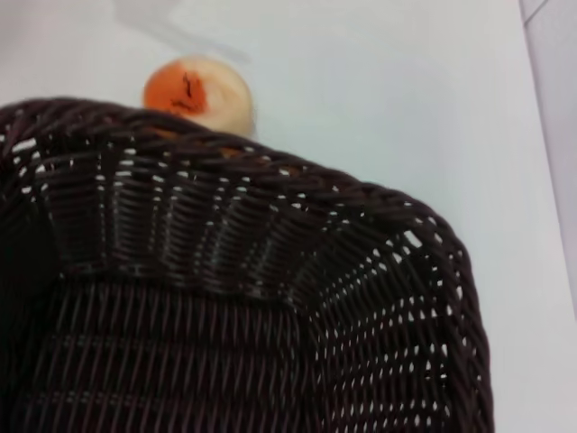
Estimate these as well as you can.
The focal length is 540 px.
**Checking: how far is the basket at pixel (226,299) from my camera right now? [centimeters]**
27.5 centimeters

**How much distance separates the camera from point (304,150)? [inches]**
13.6 inches

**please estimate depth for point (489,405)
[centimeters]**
19.6 centimeters

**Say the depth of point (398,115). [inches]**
15.2 inches

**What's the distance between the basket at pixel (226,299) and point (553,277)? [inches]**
8.8 inches

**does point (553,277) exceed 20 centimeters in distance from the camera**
yes

